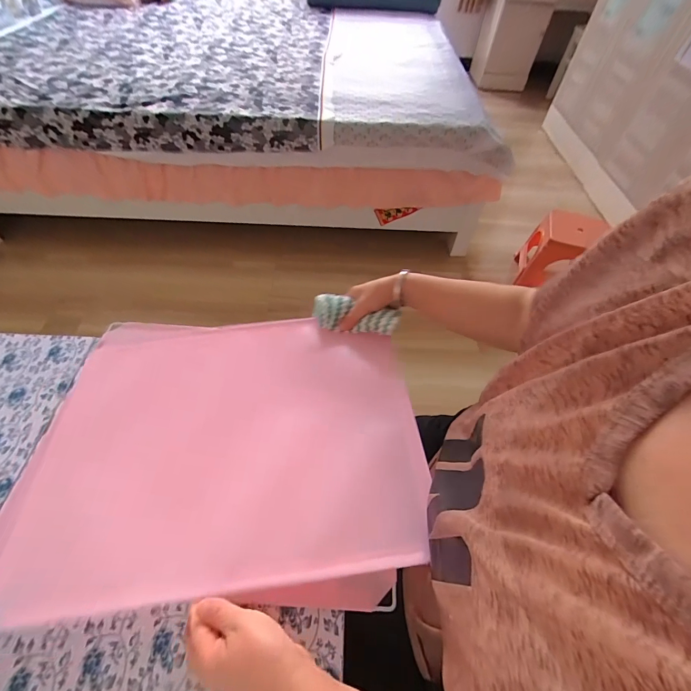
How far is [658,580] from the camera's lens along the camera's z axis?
0.136m

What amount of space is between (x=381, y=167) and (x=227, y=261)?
783 millimetres

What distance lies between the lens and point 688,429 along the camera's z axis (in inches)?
5.97

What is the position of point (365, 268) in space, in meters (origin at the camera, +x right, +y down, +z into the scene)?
(0.097, -0.367, 1.647)

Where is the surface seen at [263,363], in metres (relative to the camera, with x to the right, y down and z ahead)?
(-0.123, 0.027, 0.518)

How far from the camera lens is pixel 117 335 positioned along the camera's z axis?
533mm

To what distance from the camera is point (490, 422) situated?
0.280 meters

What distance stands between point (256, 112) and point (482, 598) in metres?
1.512

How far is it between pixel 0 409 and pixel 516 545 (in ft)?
2.065

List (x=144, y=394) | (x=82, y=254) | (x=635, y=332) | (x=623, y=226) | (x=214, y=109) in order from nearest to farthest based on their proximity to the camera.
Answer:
(x=635, y=332) < (x=623, y=226) < (x=144, y=394) < (x=214, y=109) < (x=82, y=254)

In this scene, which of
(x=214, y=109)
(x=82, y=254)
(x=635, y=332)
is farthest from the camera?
(x=82, y=254)

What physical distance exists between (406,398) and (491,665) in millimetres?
296

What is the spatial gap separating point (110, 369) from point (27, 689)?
1.099 ft

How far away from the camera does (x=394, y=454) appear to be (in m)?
0.423

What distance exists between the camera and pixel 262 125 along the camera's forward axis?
4.048 ft

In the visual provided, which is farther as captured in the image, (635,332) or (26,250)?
(26,250)

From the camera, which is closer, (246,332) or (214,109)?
(246,332)

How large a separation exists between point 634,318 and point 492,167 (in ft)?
4.598

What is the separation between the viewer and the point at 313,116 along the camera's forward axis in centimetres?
127.3

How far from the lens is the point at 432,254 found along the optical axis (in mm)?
1718

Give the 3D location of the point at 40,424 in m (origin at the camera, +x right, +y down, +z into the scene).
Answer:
(-0.405, 0.105, 0.456)

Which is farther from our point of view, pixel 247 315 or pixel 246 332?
pixel 247 315

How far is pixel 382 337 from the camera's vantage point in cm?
51.1
